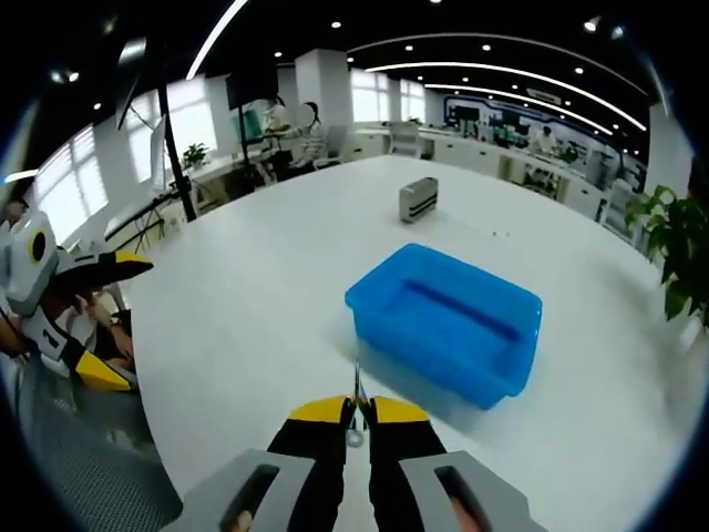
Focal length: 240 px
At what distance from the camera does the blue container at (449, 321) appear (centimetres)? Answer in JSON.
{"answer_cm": 24.0}
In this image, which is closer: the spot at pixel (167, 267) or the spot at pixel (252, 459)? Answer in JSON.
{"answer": "spot at pixel (252, 459)"}
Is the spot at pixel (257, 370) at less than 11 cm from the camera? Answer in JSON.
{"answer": false}
